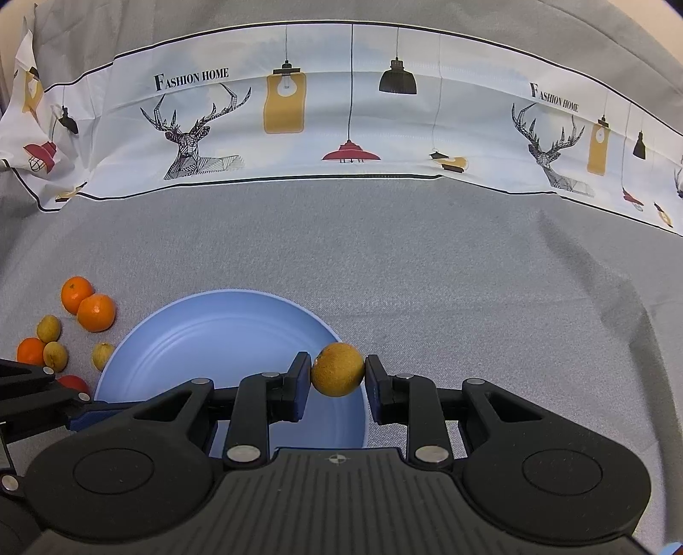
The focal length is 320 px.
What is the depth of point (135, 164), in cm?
42.9
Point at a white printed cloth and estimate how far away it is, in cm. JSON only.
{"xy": [342, 110], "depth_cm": 43.3}
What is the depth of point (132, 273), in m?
0.292
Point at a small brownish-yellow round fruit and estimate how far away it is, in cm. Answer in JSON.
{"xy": [336, 370], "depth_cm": 13.9}
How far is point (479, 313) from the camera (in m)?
0.274
